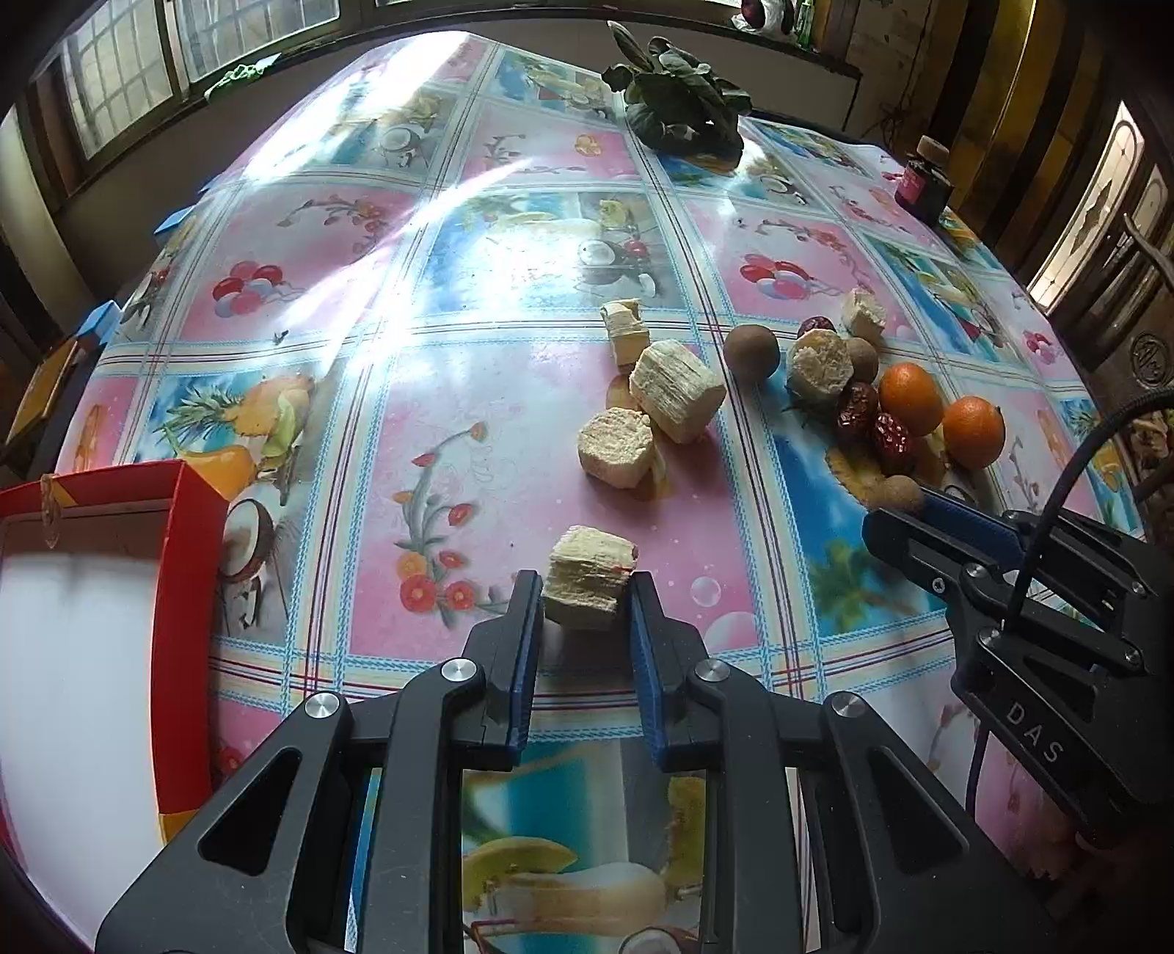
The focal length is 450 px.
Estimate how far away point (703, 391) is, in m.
0.137
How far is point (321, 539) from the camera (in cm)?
13.5
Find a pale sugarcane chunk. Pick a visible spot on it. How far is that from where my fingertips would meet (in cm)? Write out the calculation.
Where the fingertips would meet: pixel (580, 597), depth: about 13.1 cm
Pale sugarcane chunk: pixel (591, 577), depth: about 11.0 cm
Ahead = object depth - fingertip depth = 11.0 - 13.1 = -2.1 cm
Right of the fingertips: about 0.3 cm
Down from the fingertips: about -1.1 cm
Total distance = sqrt(ahead^2 + right^2 + down^2) = sqrt((-2.1)^2 + 0.3^2 + (-1.1)^2) = 2.4 cm
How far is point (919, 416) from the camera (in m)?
0.151
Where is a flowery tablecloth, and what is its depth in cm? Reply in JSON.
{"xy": [441, 353], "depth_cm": 17.5}
